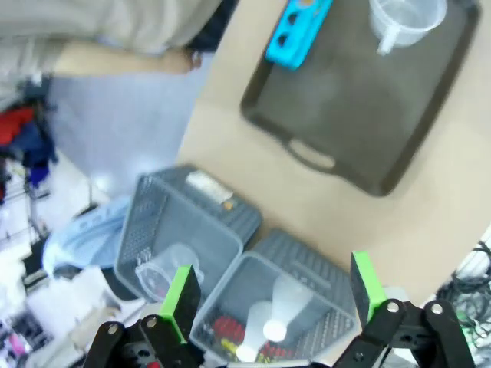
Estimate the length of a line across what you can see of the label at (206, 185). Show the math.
True size ≈ 9.0 cm
Edges: (190, 174), (228, 200)
Apparent size = √((228 - 190)² + (200 - 174)²) = 46 px
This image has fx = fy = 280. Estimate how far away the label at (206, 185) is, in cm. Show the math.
Distance from the camera = focal length × true size / apparent size = 280 × 9.0 / 46 = 54.8 cm
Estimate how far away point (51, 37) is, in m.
0.353
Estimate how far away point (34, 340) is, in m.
3.459
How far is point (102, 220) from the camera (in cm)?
141.9
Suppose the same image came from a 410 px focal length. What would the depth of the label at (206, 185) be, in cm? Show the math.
Distance from the camera = focal length × true size / apparent size = 410 × 9.0 / 46 = 80.2 cm
